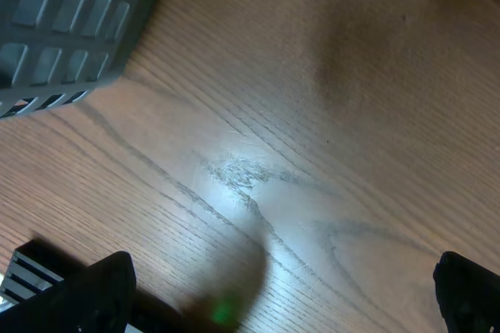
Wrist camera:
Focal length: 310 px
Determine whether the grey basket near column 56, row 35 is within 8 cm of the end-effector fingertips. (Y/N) N
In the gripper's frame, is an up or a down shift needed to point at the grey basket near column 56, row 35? up
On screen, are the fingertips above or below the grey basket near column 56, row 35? below
